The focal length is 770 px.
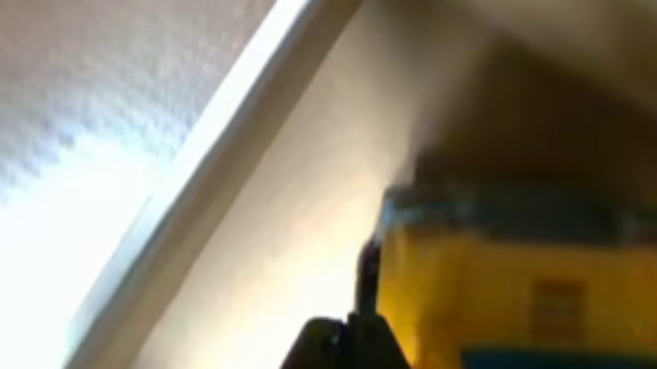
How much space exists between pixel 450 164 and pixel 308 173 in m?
0.03

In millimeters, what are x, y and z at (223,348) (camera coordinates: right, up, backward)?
(-23, -36, -177)

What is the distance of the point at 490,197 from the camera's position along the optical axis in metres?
0.15

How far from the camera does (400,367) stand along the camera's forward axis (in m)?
0.08

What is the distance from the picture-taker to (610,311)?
12.7cm

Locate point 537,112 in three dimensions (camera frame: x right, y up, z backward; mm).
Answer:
(45, 16, -165)

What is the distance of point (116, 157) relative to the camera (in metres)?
0.17

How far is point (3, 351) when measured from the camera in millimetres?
181

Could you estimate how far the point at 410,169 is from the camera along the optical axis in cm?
16.8

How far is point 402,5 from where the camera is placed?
0.16m

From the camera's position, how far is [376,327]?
0.303 ft

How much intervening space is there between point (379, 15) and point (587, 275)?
6.9 cm

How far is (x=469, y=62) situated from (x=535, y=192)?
0.03 m

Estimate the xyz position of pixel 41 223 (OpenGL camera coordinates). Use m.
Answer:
(-0.064, -0.008, -0.175)

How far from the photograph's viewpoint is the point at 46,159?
17.2 cm

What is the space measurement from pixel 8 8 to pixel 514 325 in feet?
0.41

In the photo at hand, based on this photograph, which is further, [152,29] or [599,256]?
[152,29]

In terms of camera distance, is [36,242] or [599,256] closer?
[599,256]

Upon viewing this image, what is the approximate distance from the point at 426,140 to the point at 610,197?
0.139 feet
